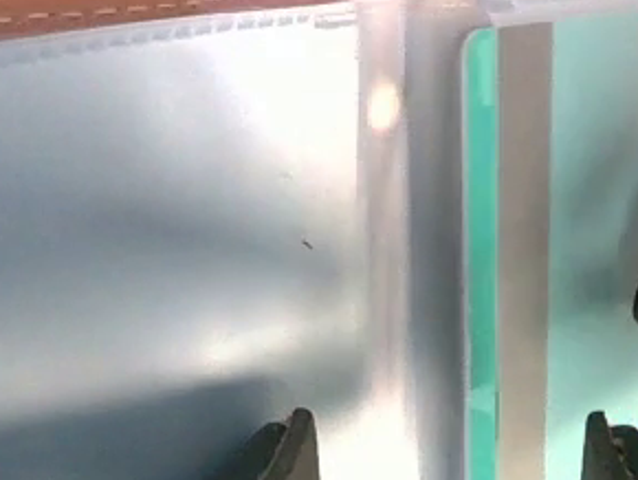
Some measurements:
(1) Of the two, pixel <203, 285> and pixel <595, 230>, which is closest to the camera?
Solution: pixel <203, 285>
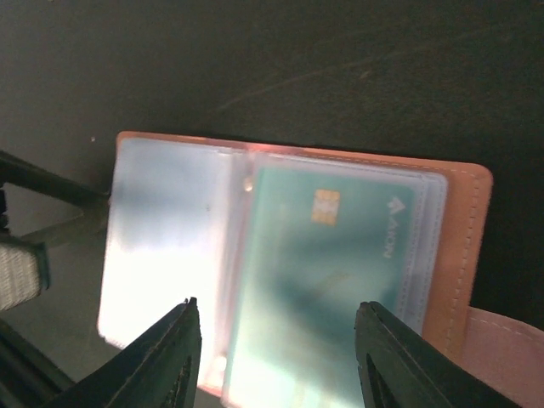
(2) Of the two, pixel <82, 159> and pixel <297, 237>, which is closest to the camera?
Solution: pixel <297, 237>
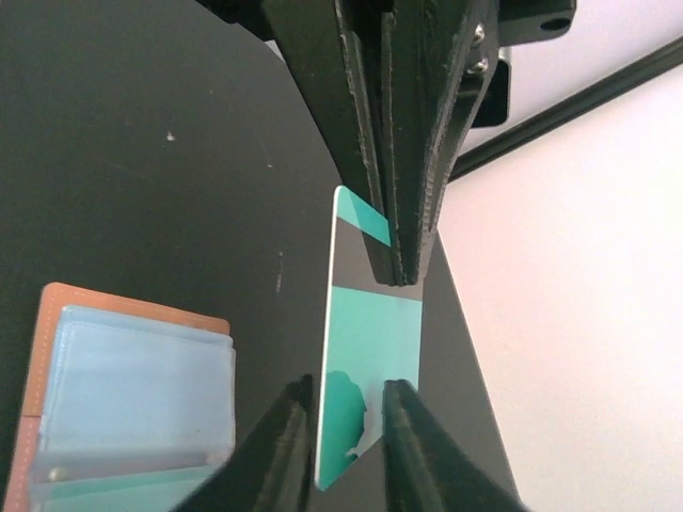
(3) Of the two, pixel <177, 192> and pixel <615, 232>, which is closest to the camera?
Solution: pixel <177, 192>
